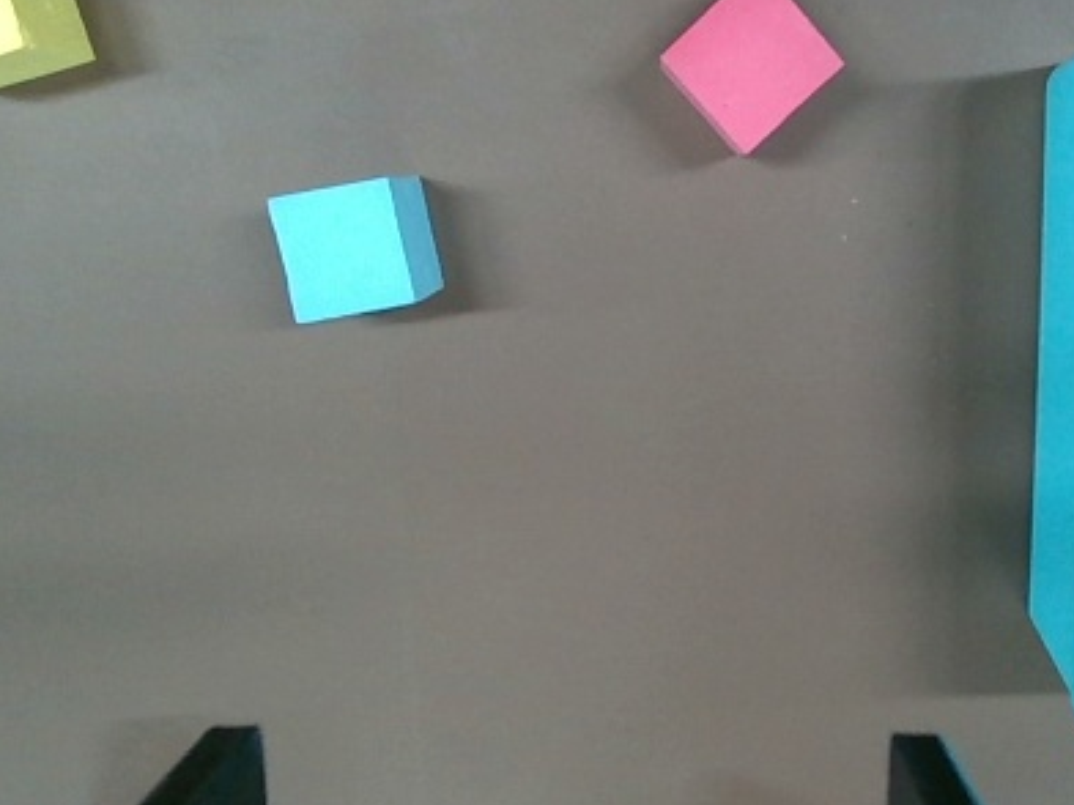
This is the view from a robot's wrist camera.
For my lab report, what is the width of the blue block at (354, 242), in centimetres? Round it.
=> 7
